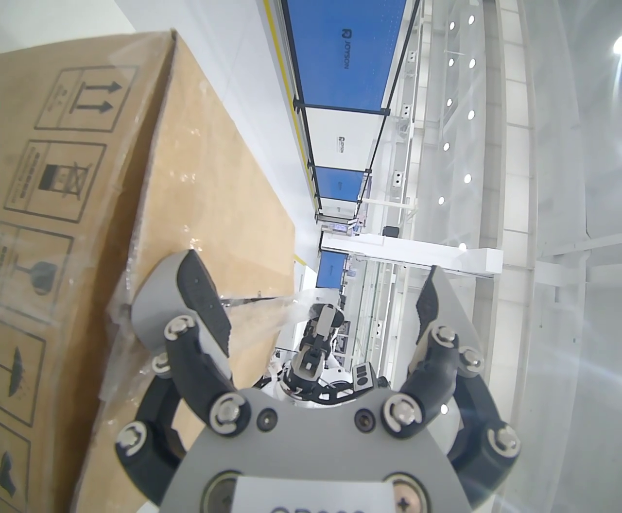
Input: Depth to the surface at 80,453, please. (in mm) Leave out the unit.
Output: 78
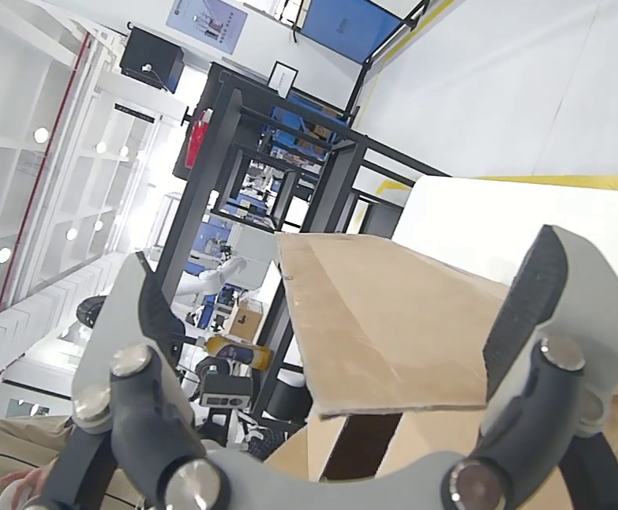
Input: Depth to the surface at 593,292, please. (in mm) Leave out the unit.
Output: 75
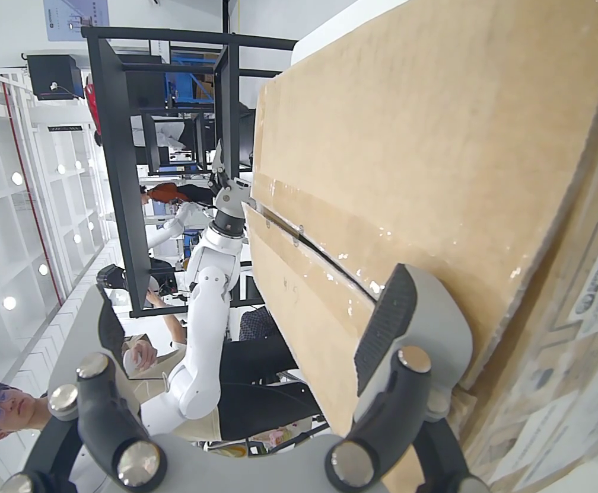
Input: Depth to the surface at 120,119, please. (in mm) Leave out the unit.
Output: 757
